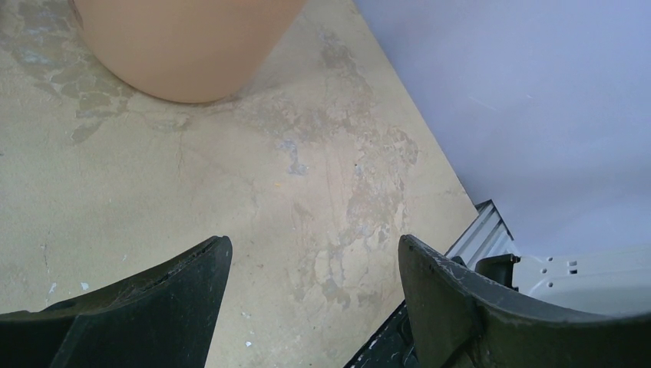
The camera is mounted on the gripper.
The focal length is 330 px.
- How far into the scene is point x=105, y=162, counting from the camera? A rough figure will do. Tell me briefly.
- The camera sees point x=105, y=162 at a depth of 33 cm.
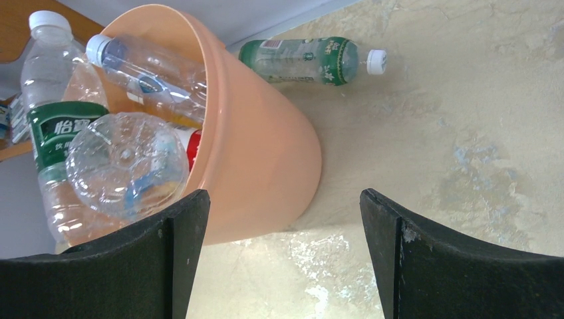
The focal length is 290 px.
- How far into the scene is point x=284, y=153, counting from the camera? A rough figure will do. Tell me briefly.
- The camera sees point x=284, y=153 at a depth of 31 cm.
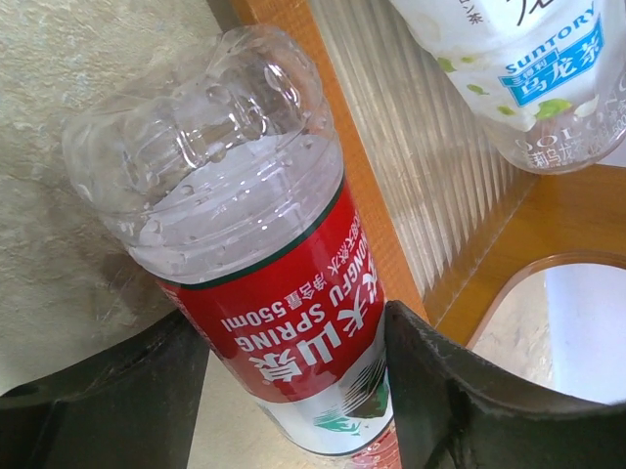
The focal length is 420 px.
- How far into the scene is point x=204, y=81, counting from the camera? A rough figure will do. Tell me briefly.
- The camera sees point x=204, y=81 at a depth of 8 cm.
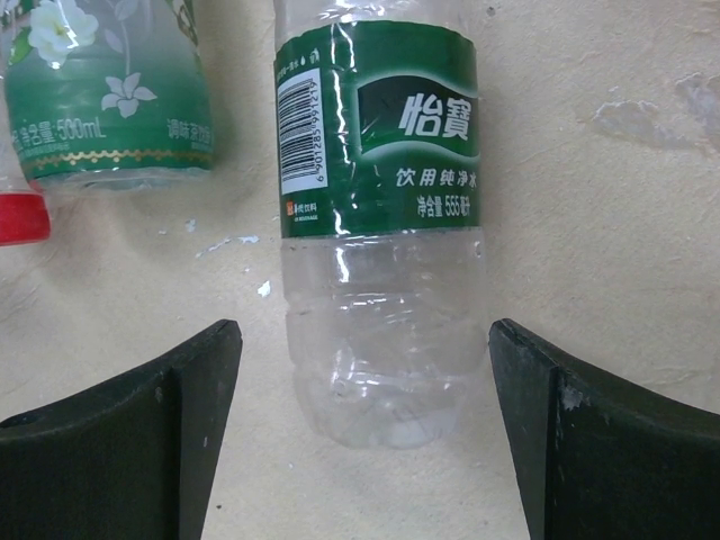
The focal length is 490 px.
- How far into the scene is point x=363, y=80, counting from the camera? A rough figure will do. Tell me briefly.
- The camera sees point x=363, y=80 at a depth of 13 cm.
